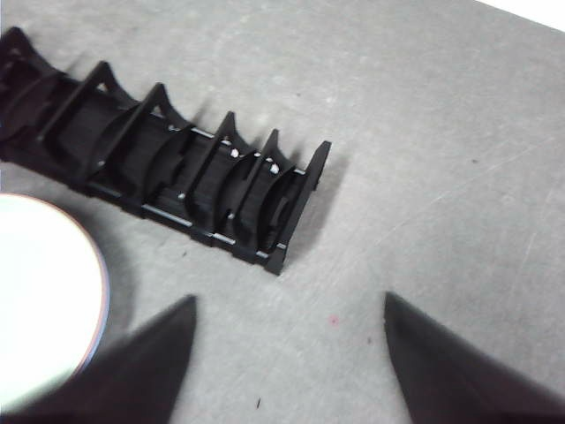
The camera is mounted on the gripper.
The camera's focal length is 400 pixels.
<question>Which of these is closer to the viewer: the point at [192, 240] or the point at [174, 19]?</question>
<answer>point at [192, 240]</answer>
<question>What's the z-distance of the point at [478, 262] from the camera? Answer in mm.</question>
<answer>423</answer>
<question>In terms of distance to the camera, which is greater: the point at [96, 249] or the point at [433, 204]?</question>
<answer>point at [433, 204]</answer>
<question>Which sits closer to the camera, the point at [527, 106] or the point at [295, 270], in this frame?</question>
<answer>point at [295, 270]</answer>
